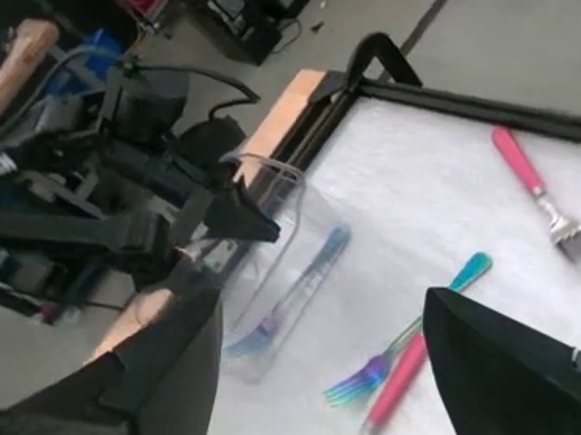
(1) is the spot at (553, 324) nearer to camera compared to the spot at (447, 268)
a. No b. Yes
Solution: b
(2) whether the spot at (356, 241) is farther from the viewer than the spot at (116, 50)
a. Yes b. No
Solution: b
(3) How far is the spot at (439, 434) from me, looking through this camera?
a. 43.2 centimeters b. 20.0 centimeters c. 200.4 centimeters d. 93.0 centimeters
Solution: a
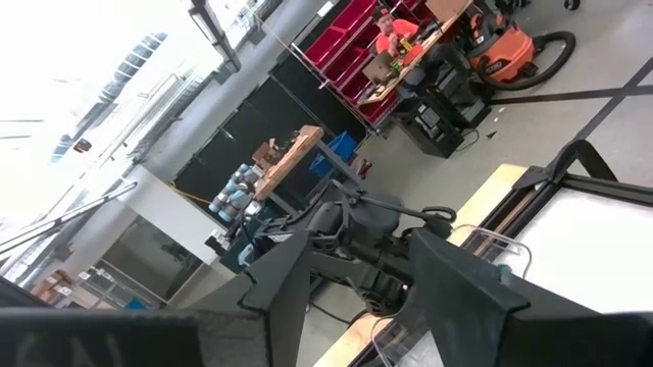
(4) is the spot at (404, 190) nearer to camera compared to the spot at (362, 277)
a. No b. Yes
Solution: a
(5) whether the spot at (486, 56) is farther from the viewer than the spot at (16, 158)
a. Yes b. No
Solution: b
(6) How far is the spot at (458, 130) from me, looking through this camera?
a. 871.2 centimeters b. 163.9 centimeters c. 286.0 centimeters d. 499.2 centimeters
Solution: c
